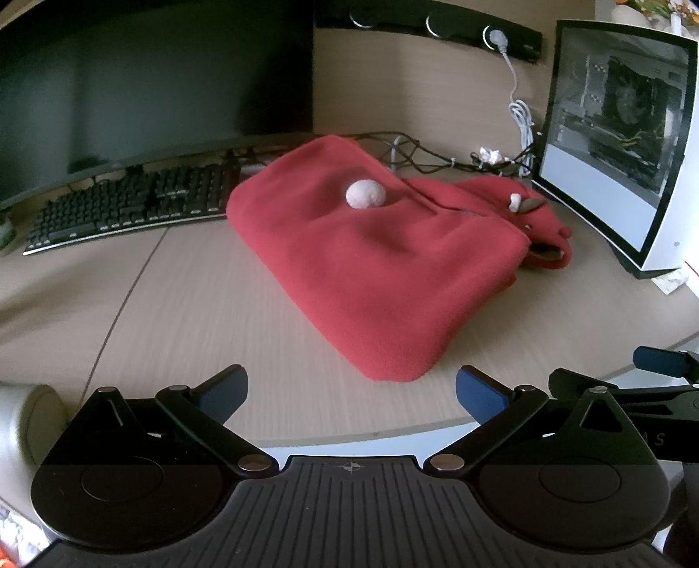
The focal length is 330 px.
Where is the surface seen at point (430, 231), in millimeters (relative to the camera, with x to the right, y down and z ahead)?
(77, -52, 312)

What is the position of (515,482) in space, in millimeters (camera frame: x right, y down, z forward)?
(32, 39, 50)

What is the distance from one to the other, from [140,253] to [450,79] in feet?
2.05

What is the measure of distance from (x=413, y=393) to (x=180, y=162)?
566mm

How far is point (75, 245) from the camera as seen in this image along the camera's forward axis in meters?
0.39

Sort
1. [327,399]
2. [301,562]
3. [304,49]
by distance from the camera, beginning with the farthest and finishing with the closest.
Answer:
[304,49] > [327,399] > [301,562]

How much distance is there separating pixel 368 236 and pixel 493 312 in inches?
5.75

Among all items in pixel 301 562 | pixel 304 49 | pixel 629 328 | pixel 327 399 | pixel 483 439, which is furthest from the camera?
pixel 304 49

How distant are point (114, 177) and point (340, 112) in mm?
460

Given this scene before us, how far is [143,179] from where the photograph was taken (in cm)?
45.2

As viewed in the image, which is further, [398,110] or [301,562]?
[398,110]

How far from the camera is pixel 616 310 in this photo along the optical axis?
1.036 ft

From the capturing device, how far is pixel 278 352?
263 mm

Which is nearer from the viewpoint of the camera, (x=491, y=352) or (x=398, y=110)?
(x=491, y=352)

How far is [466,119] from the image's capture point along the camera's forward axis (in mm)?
596

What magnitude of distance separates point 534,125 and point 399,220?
20.59 inches

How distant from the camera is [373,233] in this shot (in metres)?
0.31

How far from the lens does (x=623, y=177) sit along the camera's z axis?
1.248ft

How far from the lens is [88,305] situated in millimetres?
289

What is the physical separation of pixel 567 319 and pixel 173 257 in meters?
0.47

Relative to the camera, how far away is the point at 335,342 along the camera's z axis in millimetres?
248

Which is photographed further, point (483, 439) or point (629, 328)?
point (629, 328)

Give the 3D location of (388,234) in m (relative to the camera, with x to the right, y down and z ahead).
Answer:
(0.036, -0.048, 0.317)
